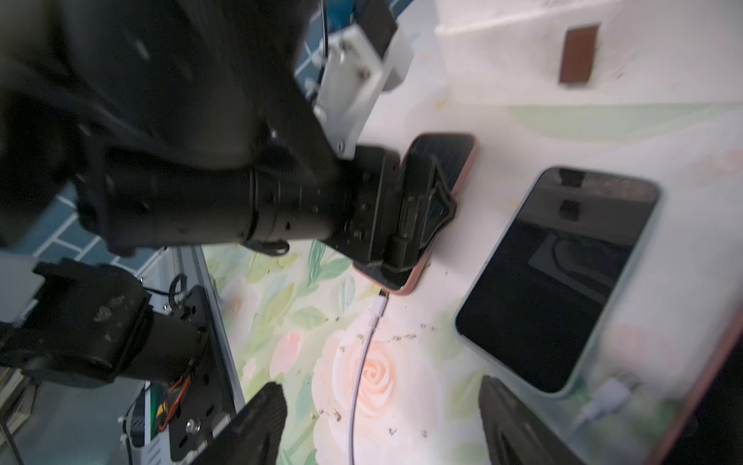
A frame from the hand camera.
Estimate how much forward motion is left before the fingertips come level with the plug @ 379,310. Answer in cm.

11.7 cm

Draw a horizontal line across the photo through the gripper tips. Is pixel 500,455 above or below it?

below

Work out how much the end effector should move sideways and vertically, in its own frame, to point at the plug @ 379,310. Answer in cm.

0.3 cm to the right; 6.5 cm down

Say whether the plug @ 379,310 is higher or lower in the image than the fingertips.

higher

